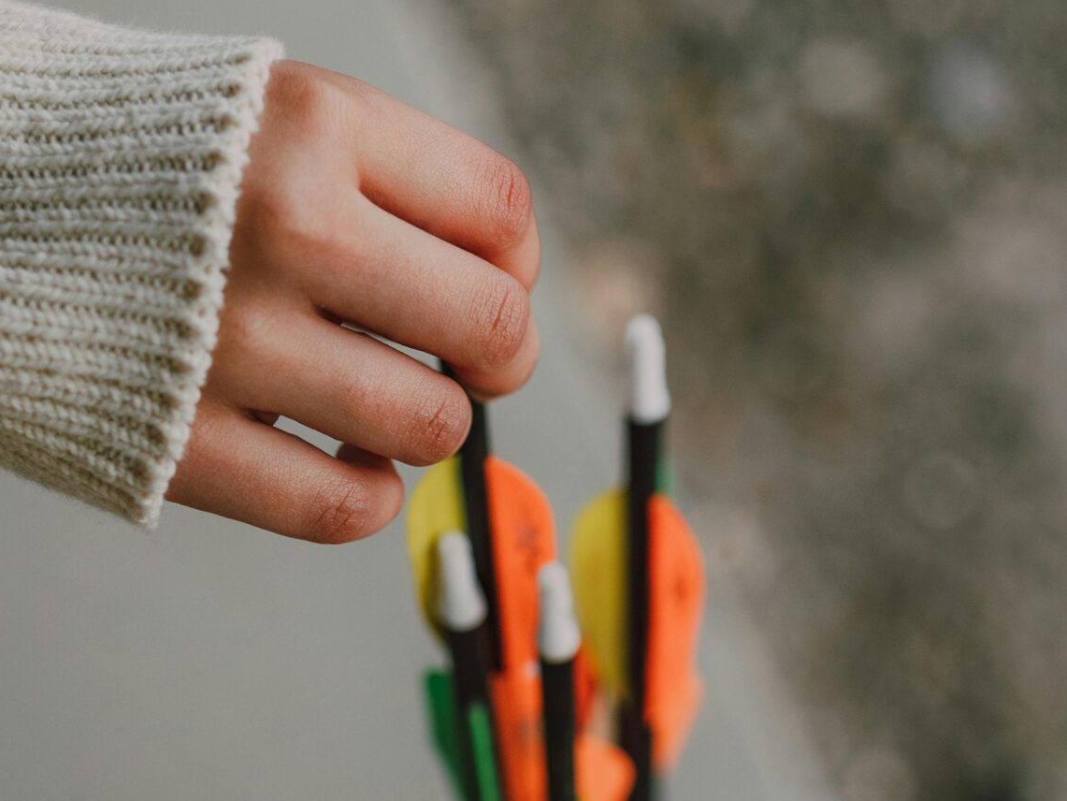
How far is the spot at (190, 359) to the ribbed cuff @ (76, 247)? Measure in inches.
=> 1.1
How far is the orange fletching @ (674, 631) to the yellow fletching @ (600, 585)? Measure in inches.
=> 0.7
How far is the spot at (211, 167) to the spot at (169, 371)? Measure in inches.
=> 1.3
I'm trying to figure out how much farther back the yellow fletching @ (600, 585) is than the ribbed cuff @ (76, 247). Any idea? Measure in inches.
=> 3.3
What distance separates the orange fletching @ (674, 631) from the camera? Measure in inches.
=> 20.1
